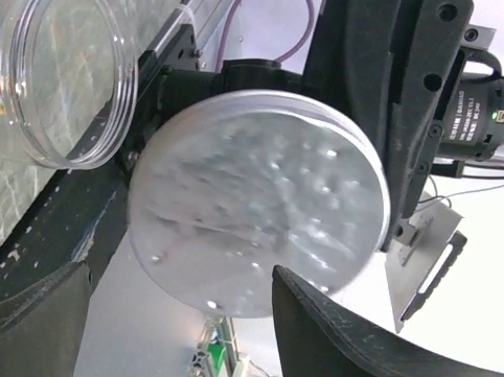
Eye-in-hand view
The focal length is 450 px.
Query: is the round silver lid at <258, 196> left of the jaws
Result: No
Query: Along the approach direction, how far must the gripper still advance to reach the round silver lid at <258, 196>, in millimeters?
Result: Roughly 13 mm
